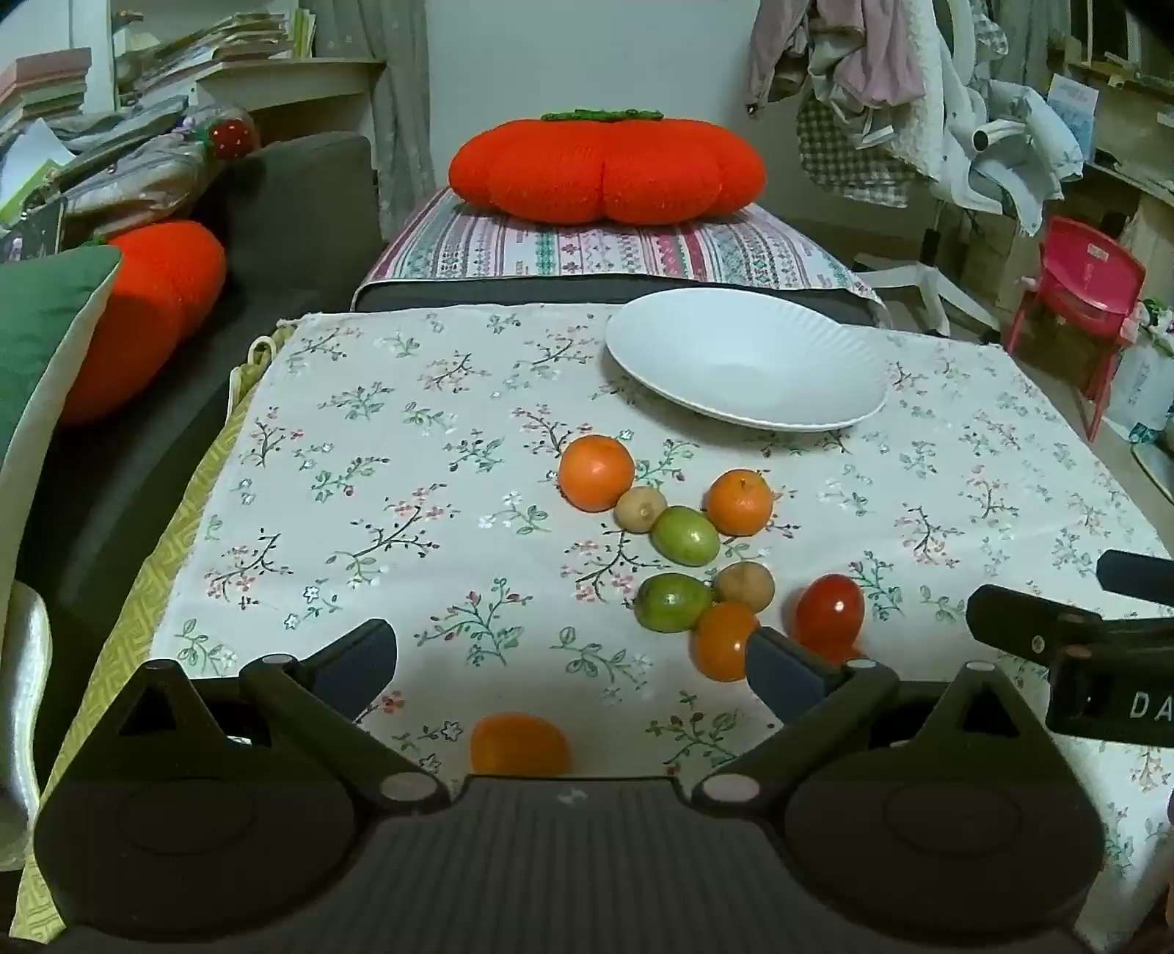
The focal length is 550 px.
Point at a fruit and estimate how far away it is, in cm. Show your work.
Position in the image: (683, 544)
Edge pixels: (655, 521), (718, 553)
Apparent size = √((718 − 655)² + (553 − 521)²) = 71 px
Real size ≈ 3.6 cm
Distance = focal length × real size / apparent size = 550 × 3.6 / 71 = 27.9 cm
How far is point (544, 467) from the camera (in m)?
0.333
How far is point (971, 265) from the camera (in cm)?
161.9
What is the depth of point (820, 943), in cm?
3.4
